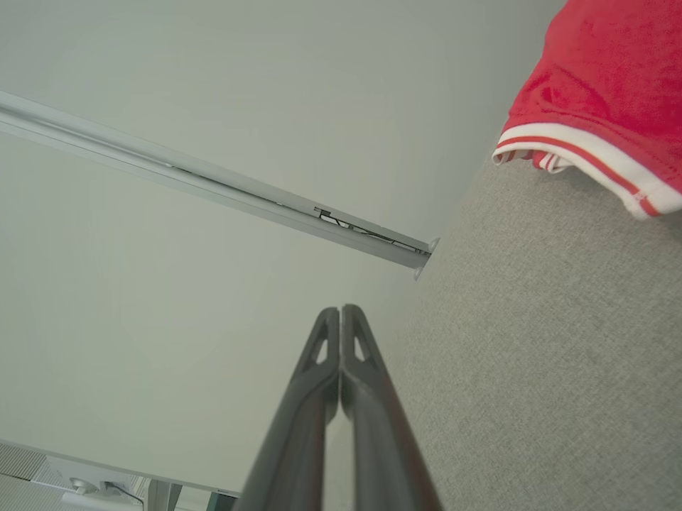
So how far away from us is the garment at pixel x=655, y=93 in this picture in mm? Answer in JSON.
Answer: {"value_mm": 150}
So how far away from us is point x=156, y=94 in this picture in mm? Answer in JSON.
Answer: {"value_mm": 647}
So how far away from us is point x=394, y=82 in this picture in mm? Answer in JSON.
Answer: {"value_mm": 646}
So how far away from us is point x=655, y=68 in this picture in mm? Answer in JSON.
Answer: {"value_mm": 150}
